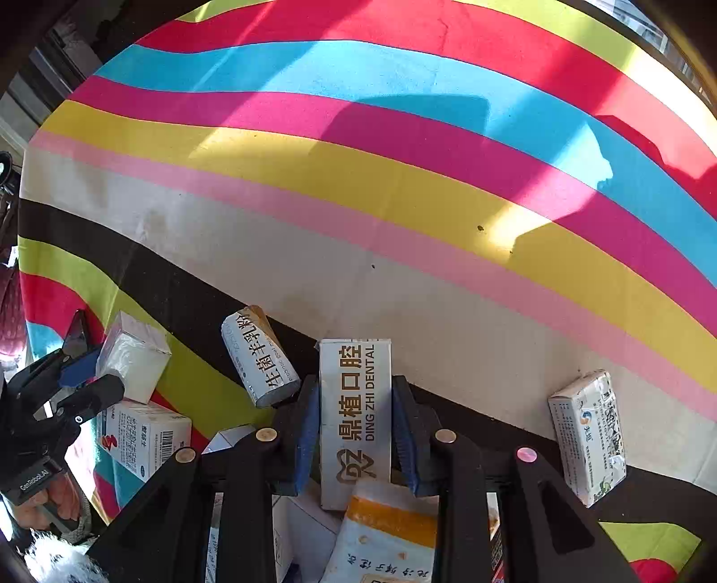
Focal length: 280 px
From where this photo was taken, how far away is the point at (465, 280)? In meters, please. About 0.15 m.
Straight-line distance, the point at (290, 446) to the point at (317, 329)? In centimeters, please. Best guess: 8 cm.
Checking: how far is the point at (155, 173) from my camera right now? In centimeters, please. Close to 20 cm.
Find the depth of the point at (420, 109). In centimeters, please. The depth is 16 cm.
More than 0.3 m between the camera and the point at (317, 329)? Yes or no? no
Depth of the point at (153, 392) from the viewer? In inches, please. About 6 in from the camera.
